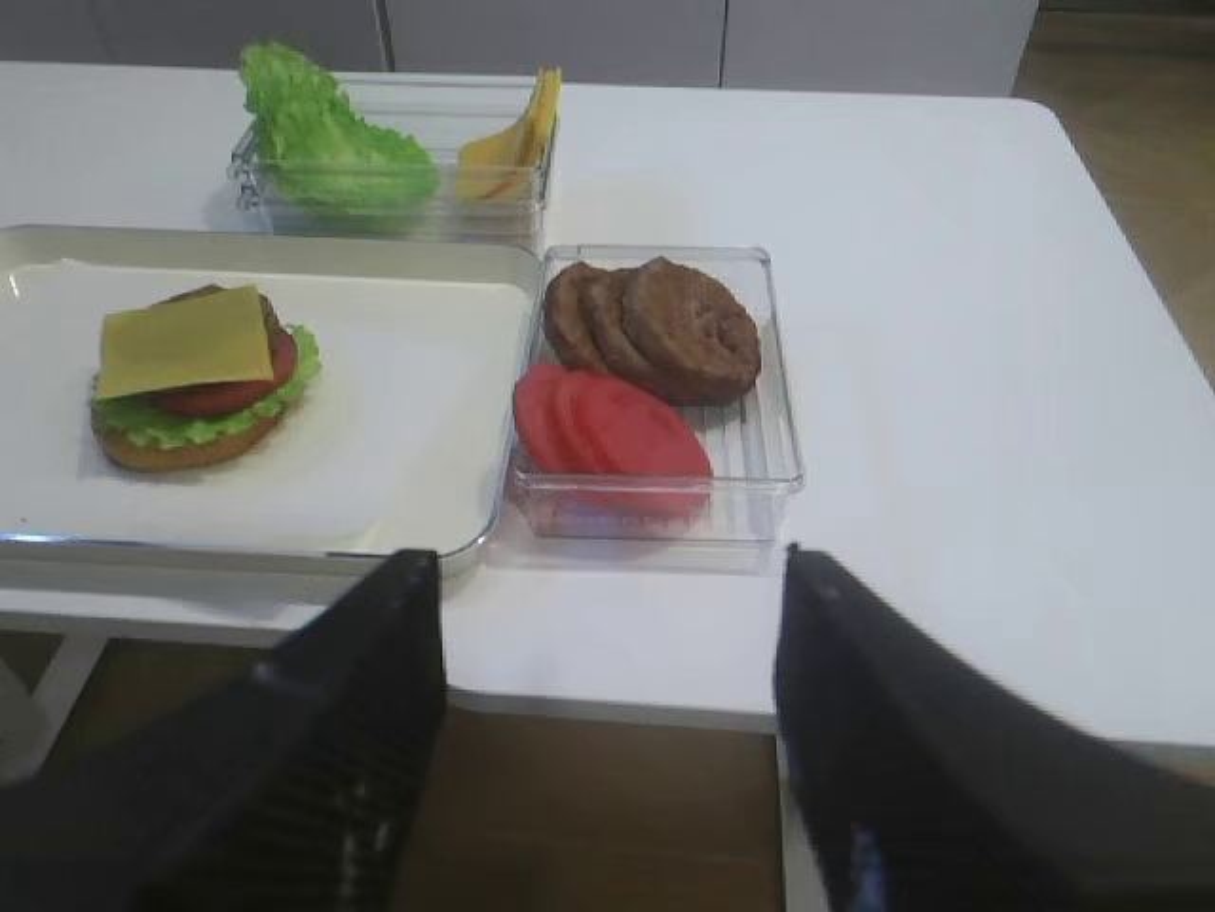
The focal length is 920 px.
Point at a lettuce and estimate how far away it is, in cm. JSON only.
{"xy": [338, 162], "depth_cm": 63.8}
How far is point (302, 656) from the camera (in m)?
0.088
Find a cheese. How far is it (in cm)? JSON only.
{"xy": [209, 337], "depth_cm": 49.4}
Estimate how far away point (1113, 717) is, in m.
0.393
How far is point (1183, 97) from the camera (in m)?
2.551
